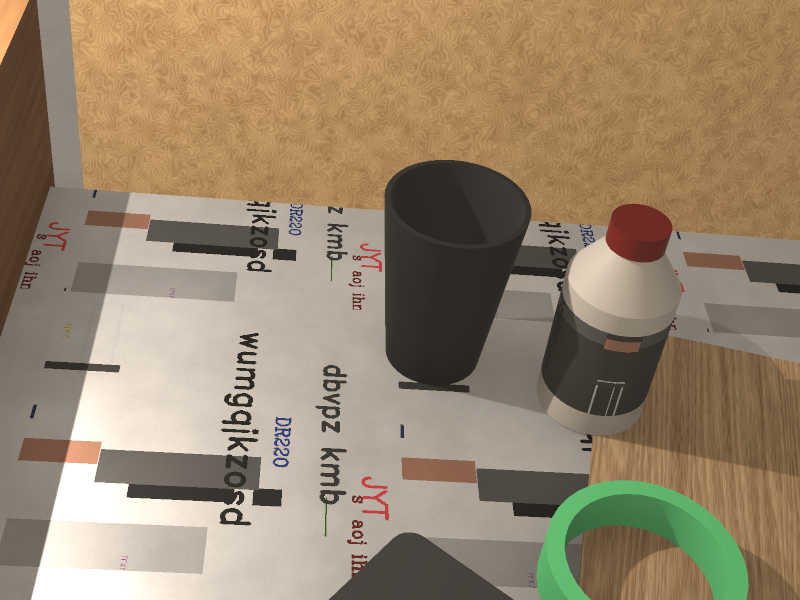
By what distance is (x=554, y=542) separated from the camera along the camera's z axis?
21.38 inches

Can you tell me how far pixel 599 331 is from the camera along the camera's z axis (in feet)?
1.923

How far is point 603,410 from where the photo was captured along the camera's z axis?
0.618m

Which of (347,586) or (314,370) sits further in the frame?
(314,370)

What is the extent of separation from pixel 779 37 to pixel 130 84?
1.632ft

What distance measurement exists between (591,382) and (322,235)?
0.213 m

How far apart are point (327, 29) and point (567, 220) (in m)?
0.269

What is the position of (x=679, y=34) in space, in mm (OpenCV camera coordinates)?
(212, -201, 898)

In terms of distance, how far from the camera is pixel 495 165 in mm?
972

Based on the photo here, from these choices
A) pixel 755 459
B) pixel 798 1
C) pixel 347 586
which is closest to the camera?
pixel 347 586

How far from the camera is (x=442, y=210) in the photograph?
0.642m

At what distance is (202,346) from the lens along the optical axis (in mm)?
652

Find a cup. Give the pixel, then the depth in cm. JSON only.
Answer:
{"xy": [442, 276], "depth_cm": 58.7}

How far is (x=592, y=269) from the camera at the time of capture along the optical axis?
0.584m

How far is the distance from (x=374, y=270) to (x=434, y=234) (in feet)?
0.255

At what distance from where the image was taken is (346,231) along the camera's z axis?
74.4 cm

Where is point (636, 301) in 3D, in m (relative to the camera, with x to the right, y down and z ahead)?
(0.115, 0.001, 0.576)

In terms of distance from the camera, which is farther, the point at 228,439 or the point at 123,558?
the point at 228,439
